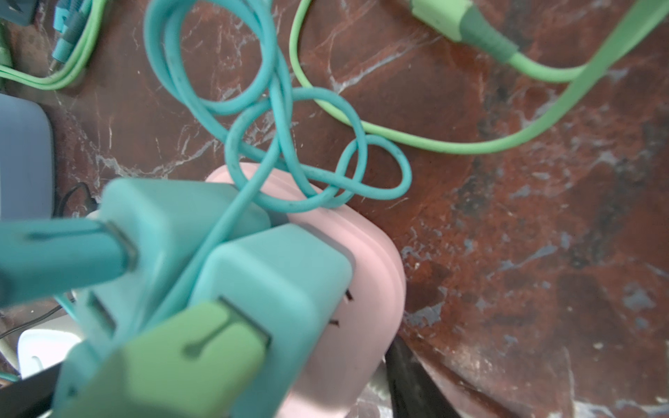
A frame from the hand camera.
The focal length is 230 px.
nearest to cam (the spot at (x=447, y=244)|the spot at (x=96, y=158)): the spot at (x=447, y=244)
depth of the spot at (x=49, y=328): 15.8 centimetres
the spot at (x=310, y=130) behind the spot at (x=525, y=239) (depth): 2.5 centimetres
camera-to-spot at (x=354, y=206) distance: 11.2 centimetres
